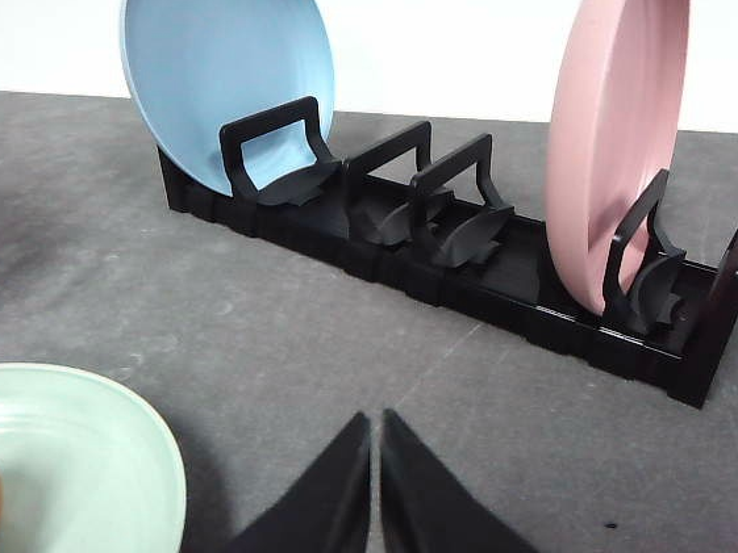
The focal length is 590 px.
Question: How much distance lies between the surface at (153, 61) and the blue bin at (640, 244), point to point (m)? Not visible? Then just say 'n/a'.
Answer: n/a

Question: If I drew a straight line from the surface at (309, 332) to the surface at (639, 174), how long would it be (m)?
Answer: ~0.244m

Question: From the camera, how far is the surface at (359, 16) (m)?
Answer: ~0.661m

